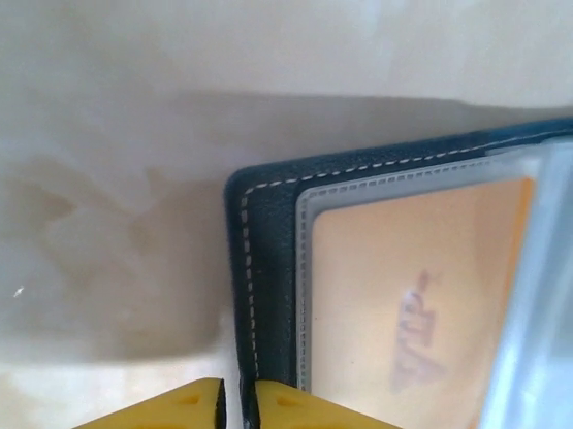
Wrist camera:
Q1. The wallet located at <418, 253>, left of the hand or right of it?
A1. Right.

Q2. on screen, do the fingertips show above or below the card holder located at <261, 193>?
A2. Below.

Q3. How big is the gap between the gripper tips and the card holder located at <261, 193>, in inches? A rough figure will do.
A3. Around 2 inches.

